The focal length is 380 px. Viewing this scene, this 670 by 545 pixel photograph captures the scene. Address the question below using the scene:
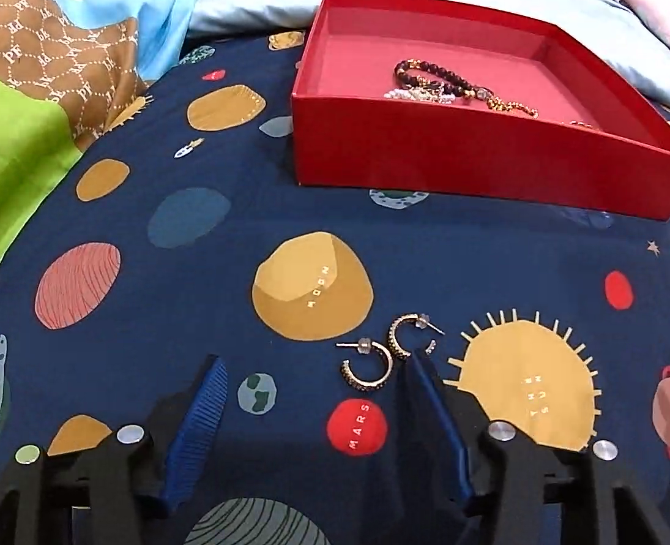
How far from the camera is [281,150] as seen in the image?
0.196 meters

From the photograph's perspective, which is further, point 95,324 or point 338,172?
point 338,172

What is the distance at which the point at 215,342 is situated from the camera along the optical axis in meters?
0.128

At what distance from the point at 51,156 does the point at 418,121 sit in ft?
0.746

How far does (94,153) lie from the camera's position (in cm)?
20.5

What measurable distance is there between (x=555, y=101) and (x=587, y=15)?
50.4 cm

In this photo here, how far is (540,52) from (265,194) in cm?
33.9

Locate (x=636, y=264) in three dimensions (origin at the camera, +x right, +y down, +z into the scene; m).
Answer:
(0.160, -0.003, 0.152)

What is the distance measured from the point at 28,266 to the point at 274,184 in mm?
138

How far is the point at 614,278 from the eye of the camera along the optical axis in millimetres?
148

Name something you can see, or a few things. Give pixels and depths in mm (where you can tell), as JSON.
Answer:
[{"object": "dark bead bracelet", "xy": [428, 74]}, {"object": "red tray", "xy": [435, 163], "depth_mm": 161}]

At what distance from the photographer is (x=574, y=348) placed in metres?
0.129

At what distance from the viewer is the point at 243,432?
0.110 metres

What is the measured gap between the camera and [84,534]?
8.1 centimetres

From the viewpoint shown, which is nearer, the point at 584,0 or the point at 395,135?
the point at 395,135

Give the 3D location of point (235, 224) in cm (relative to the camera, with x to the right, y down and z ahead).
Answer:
(-4.4, -2.1, 16.3)

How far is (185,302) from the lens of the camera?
13.8 centimetres

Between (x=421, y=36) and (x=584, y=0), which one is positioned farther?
(x=584, y=0)
